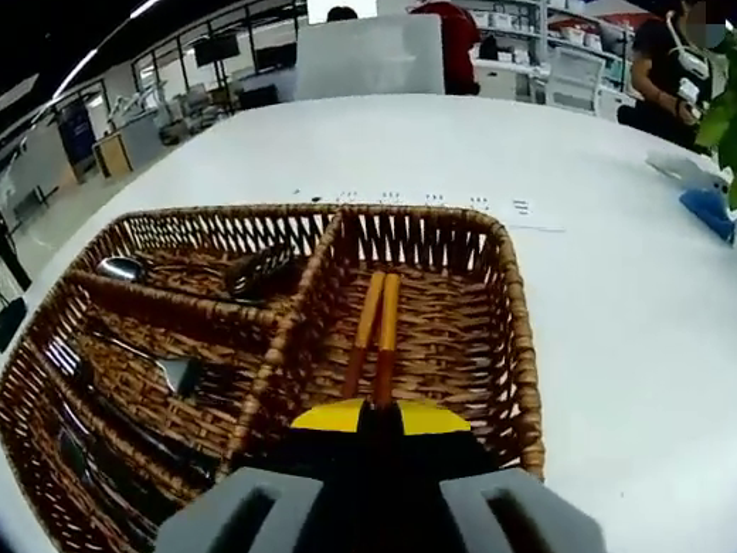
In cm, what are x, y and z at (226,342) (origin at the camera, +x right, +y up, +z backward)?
(-8.3, -3.9, -15.9)

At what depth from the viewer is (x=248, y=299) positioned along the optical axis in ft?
0.605

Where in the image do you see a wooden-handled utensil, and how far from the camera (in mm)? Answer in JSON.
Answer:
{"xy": [389, 328], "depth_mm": 155}

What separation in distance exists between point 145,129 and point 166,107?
2.754 ft

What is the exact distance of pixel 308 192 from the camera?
0.303 metres

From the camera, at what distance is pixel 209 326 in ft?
0.489

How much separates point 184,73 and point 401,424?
230.88 inches

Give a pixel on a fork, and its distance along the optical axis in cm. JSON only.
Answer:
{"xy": [173, 372], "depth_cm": 14.4}

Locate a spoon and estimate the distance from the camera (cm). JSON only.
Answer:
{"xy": [124, 265], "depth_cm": 20.3}

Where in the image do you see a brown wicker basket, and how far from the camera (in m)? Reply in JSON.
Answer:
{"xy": [516, 367], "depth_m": 0.095}

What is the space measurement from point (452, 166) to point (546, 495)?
1.081ft

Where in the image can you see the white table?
(641, 382)

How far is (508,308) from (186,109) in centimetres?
560.1

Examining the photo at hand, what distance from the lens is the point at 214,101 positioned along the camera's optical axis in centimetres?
388.5

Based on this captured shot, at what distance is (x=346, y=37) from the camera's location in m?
0.670

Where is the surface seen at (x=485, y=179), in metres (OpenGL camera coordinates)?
(0.125, 0.104, -0.294)

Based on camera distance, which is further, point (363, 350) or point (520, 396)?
point (363, 350)

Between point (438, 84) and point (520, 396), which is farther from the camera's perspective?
point (438, 84)

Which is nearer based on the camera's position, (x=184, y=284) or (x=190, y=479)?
(x=190, y=479)

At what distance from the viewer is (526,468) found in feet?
0.221

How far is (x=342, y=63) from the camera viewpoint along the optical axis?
0.714m

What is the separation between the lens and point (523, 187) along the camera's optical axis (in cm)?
27.7
